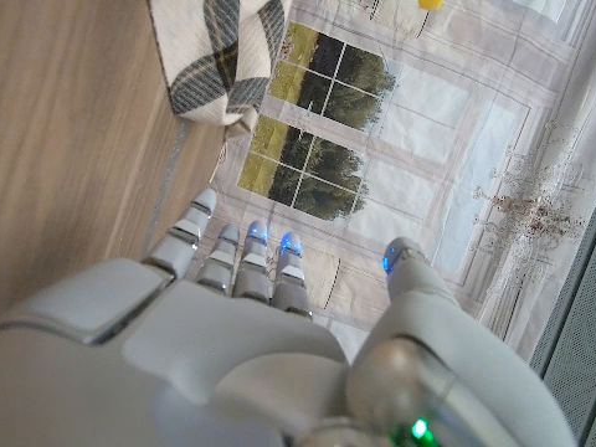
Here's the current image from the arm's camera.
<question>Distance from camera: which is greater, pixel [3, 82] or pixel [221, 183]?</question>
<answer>pixel [221, 183]</answer>
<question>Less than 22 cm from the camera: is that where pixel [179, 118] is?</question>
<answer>nope</answer>
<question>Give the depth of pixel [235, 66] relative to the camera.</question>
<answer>29.4 cm</answer>
